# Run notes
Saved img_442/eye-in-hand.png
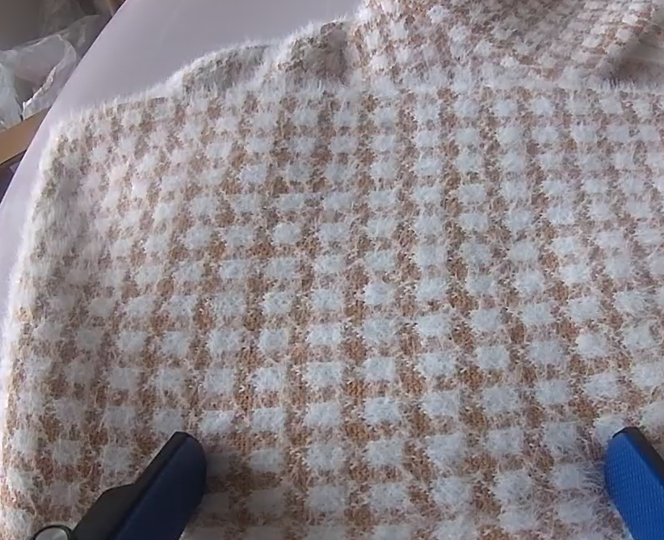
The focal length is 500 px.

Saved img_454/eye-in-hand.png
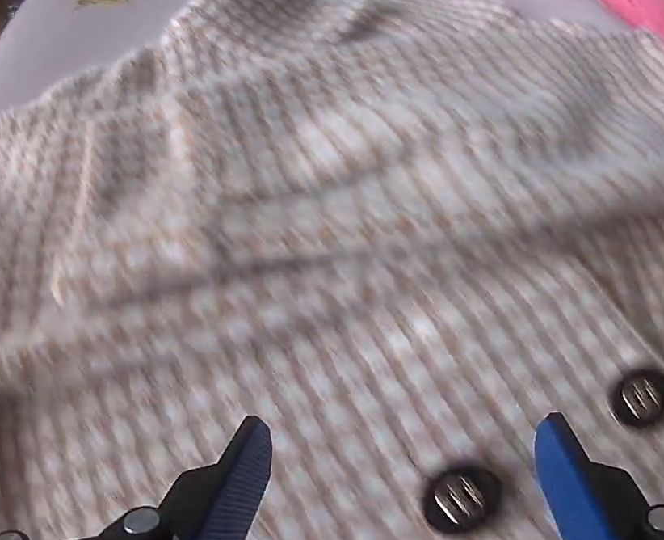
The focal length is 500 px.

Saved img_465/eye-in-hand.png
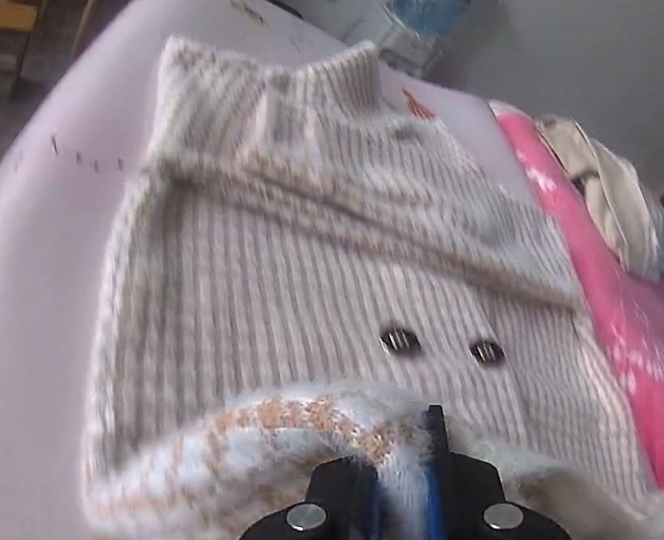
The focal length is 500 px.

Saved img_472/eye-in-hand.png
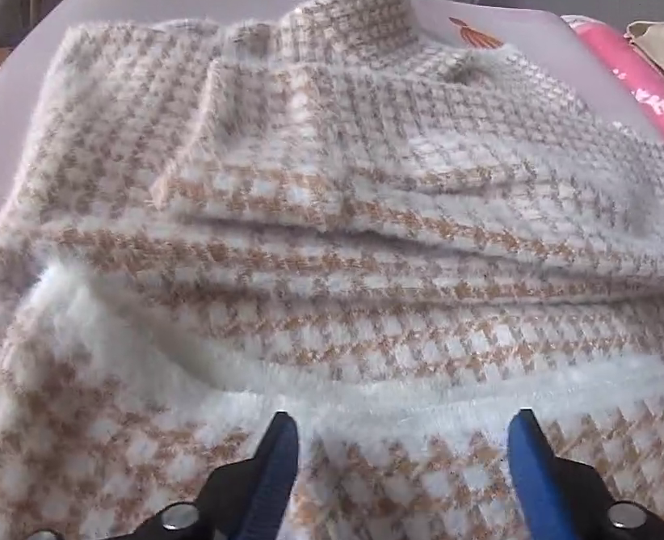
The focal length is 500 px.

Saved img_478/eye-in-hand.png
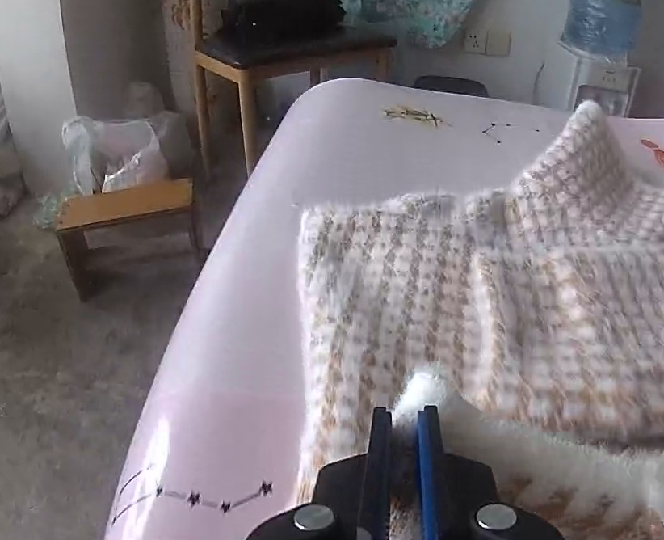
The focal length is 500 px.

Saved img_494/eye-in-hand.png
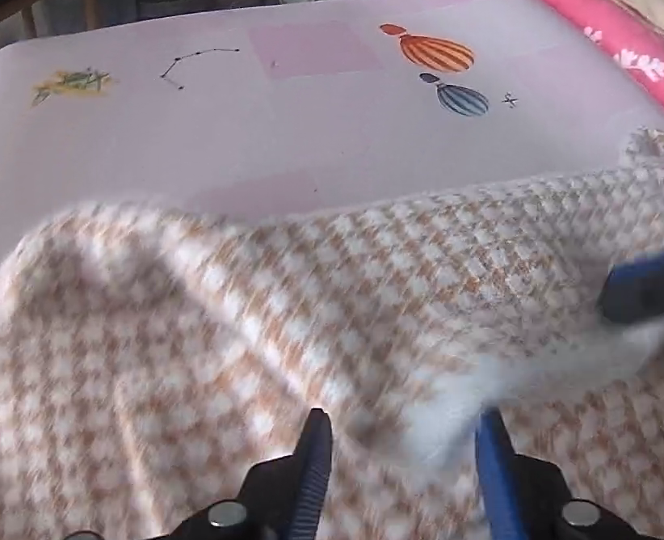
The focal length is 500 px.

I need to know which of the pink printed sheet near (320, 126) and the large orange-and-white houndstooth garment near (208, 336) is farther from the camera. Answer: The pink printed sheet.
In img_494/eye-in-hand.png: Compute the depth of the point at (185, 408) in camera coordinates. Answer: 15.5 centimetres.
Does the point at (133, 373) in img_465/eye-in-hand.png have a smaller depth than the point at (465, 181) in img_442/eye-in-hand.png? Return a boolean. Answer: False
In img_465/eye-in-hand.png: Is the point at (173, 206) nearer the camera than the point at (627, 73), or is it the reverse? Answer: The point at (173, 206).
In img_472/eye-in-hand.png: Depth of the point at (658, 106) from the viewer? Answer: 47.8 centimetres.
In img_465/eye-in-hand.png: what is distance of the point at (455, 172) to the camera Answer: 51.3 centimetres.
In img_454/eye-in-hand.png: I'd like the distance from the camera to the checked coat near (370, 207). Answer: 18.8 centimetres.
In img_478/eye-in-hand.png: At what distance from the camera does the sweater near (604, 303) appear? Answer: 21.8 centimetres.
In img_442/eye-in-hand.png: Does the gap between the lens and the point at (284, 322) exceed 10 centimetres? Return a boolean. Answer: True
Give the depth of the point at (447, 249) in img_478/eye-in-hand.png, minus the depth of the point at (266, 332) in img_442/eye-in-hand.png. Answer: 13.7 centimetres.
